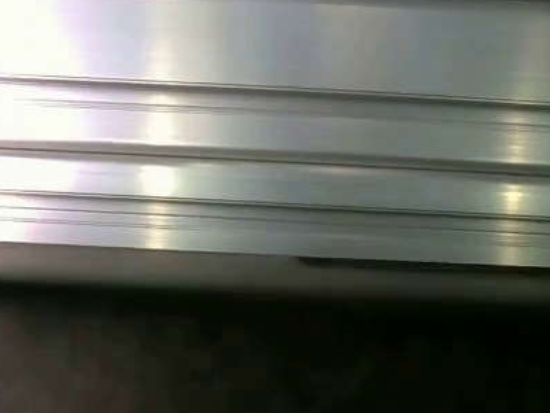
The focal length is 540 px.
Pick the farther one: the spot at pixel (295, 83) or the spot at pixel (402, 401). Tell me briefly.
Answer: The spot at pixel (295, 83), I'd say.
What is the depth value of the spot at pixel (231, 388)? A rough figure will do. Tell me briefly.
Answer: The camera is 160 mm from the spot at pixel (231, 388).
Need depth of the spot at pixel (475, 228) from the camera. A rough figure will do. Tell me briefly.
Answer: Estimated at 166 mm.
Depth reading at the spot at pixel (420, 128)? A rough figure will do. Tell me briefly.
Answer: I'd estimate 175 mm.
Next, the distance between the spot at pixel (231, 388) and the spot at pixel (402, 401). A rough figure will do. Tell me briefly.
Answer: Roughly 51 mm in a straight line.
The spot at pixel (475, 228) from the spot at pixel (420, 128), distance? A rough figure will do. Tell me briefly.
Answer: approx 37 mm
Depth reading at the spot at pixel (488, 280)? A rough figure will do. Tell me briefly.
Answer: About 158 mm from the camera.
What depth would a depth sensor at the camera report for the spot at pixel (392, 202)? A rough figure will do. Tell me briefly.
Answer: Depth: 171 mm.
